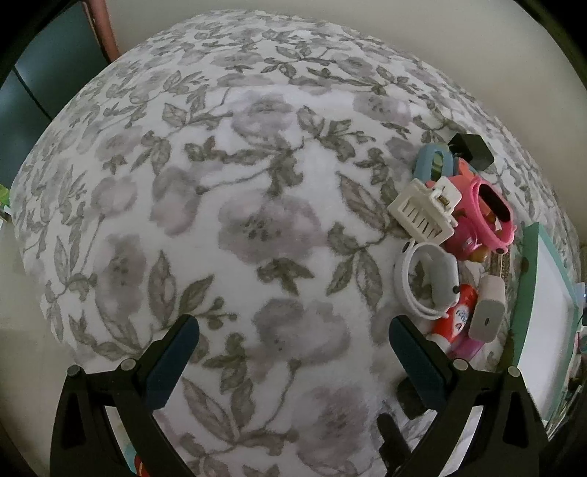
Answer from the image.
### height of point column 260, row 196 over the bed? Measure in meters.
0.000 m

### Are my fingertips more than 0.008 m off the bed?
Yep

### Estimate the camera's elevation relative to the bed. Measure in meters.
0.154 m

